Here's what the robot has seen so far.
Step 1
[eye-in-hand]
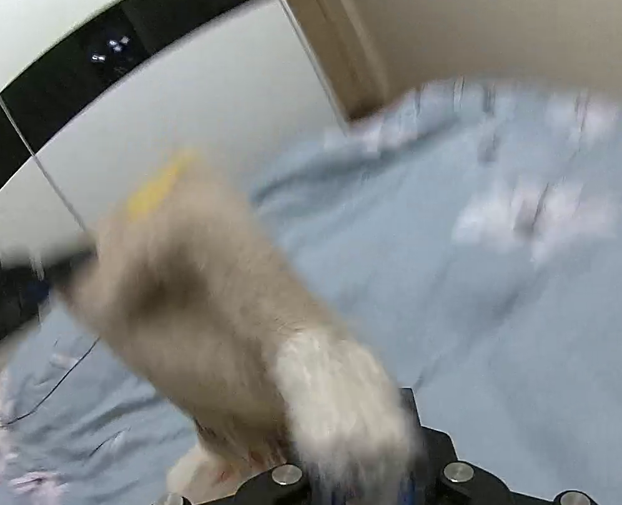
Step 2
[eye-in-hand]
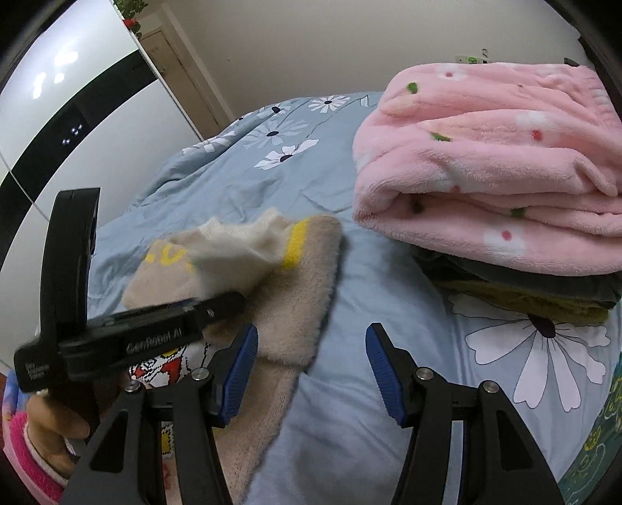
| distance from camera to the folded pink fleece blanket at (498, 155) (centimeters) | 9.0 |
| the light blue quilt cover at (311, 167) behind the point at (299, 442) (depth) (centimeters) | 19.6 |
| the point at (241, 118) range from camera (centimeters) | 92.9 |
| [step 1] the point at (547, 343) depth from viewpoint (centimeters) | 27.9 |
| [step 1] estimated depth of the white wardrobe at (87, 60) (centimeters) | 241.9 |
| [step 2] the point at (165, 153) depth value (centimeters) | 110.4 |
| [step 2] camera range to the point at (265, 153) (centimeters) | 60.7 |
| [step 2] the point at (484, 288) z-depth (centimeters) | 19.4 |
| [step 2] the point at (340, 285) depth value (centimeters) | 21.9 |
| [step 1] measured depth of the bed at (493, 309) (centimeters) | 34.1 |
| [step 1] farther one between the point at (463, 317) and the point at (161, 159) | point at (161, 159) |
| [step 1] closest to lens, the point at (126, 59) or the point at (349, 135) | point at (349, 135) |
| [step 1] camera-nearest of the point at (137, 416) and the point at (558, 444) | point at (558, 444) |
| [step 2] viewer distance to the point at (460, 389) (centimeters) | 6.7 |
